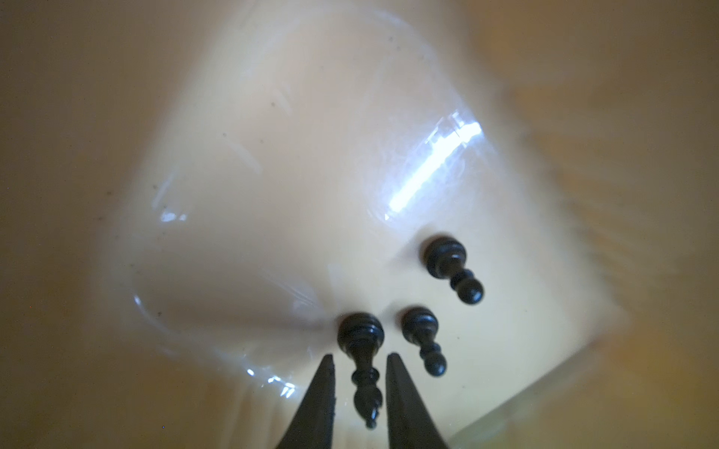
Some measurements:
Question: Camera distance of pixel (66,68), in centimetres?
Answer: approx. 6.2 cm

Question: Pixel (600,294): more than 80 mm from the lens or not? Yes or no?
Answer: yes

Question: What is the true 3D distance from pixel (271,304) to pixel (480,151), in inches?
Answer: approx. 3.6 in

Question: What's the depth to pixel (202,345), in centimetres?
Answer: approx. 10.2 cm

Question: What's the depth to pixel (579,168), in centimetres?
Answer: approx. 7.1 cm

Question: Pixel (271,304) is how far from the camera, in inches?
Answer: approx. 3.8 in

